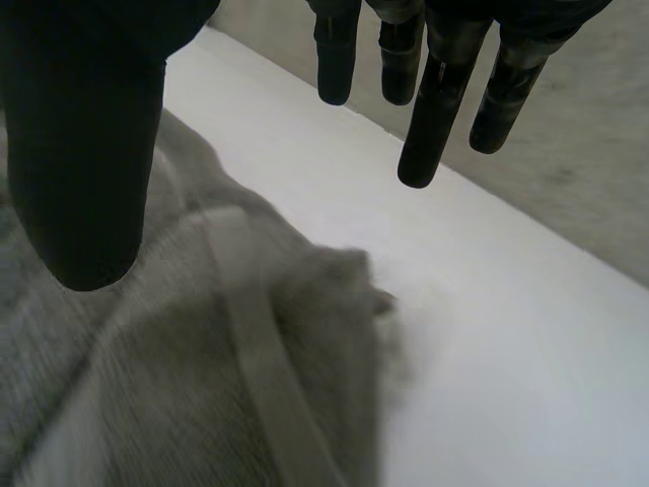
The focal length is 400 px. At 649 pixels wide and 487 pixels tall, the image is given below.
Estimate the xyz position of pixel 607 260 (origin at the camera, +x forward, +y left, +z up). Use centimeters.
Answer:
(54.0, -39.2, -2.7)

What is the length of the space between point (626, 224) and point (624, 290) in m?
0.09

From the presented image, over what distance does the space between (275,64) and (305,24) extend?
0.10 m

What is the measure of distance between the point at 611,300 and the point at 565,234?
127 mm

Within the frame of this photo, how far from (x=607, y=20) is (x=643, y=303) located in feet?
1.14

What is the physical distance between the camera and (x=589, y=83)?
0.51 m

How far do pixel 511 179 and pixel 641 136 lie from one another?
156 mm

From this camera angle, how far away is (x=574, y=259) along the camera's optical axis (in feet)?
1.70

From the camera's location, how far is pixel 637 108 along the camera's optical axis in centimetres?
48.4

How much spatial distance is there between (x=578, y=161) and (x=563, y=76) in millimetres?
114

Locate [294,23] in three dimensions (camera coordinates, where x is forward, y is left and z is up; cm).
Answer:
(74.7, 5.0, 40.7)

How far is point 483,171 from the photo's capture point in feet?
2.01

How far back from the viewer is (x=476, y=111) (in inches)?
23.40

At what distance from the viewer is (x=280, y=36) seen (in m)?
0.77

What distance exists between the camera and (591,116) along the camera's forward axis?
1.683 ft

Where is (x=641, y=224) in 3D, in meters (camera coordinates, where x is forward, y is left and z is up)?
(0.511, -0.414, 0.020)

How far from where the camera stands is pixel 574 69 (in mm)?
512

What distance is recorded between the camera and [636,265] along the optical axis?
52.4cm
